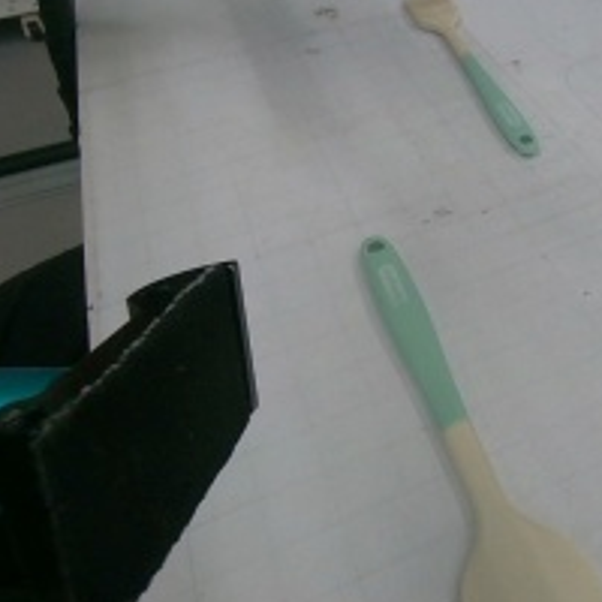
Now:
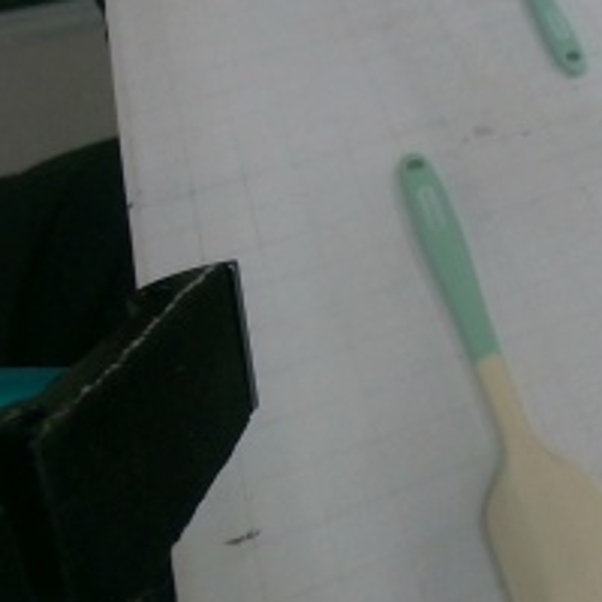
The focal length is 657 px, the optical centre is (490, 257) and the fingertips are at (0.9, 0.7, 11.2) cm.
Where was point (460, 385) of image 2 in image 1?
[427, 457]
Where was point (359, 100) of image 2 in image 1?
[321, 194]
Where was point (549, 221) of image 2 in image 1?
[512, 288]
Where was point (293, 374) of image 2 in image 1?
[250, 460]
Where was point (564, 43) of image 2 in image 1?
[517, 129]
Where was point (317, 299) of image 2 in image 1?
[277, 382]
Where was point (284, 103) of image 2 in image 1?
[248, 203]
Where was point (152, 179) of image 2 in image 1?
[113, 281]
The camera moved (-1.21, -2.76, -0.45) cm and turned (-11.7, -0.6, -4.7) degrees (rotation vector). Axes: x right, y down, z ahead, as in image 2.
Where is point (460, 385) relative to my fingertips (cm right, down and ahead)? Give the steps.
Match in image 1: (427, 457)
Lens distortion: small
Corrected for the turn = (427, 457) rotated by (11.7, 0.6, 4.7) degrees = (426, 312)
Shift in y = 312 - 385 = -73 px
Pixels from centre = 312 - 257 = 55 px
Depth = (focal length · move down - pixels from centre · move ahead) / shift = (657 · (-2.76) - 55 · (-0.45)) / (-73) = (-1813.32 - (-24.75)) / (-73) = -1788.57 / (-73) = 24.5 cm
Right of the camera = (x - centre x) · depth / focal length = (460 - 490) · 24.5 / 657 = -1.1 cm
Down from the camera = (y - centre y) · depth / focal length = (385 - 257) · 24.5 / 657 = 4.8 cm
From the fingertips = (right, down, depth) - fingertips = (-1.1, 4.8, 24.5) - (0.9, 0.7, 11.2) = (-2.0, 4.1, 13.3) cm
Would closing now pinch that exact spot? no
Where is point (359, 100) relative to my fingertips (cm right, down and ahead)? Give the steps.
Match in image 1: (321, 194)
Lens distortion: small
Corrected for the turn = (321, 194) rotated by (11.7, 0.6, 4.7) degrees = (333, 40)
Shift in y = 40 - 100 = -60 px
Pixels from centre = 40 - 257 = -217 px
Depth = (focal length · move down - pixels from centre · move ahead) / shift = (657 · (-2.76) - (-217) · (-0.45)) / (-60) = (-1813.32 - 97.65) / (-60) = -1910.97 / (-60) = 31.8 cm
Right of the camera = (x - centre x) · depth / focal length = (359 - 490) · 31.8 / 657 = -6.3 cm
Down from the camera = (y - centre y) · depth / focal length = (100 - 257) · 31.8 / 657 = -7.6 cm
From the fingertips = (right, down, depth) - fingertips = (-6.3, -7.6, 31.8) - (0.9, 0.7, 11.2) = (-7.2, -8.3, 20.6) cm
Would closing now pinch that exact spot? no
